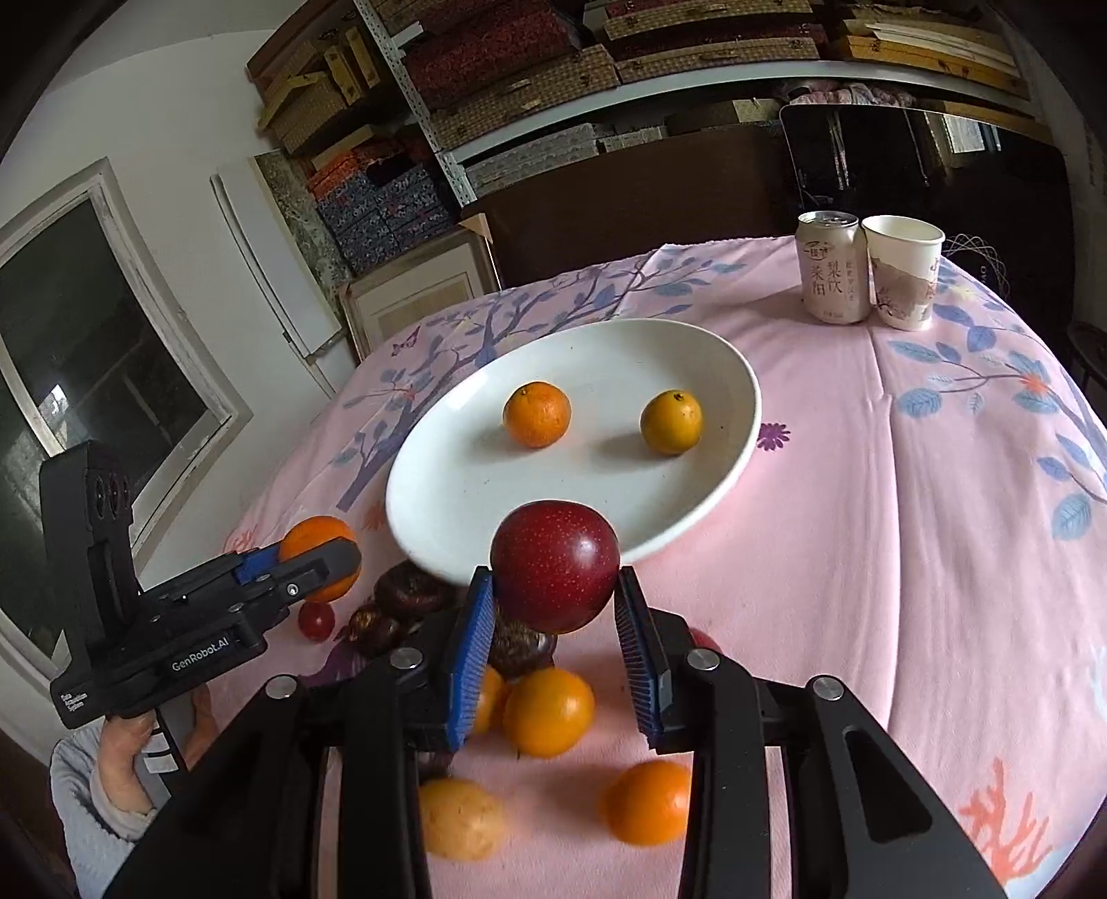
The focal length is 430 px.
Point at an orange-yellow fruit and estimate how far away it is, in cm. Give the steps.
Position in the image: (536, 413)
Opposite edges: (514, 438), (561, 391)
Size in pixels = √((561 − 514)² + (438 − 391)²) = 66 px
Real size ≈ 4.6 cm
Distance from the camera = focal length × real size ÷ size in pixels = 430 × 4.6 ÷ 66 = 30.0 cm
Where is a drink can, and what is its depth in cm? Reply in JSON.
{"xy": [831, 247], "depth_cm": 24.6}
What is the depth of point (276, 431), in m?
1.204
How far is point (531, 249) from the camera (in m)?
1.111
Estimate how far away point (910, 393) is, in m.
0.206
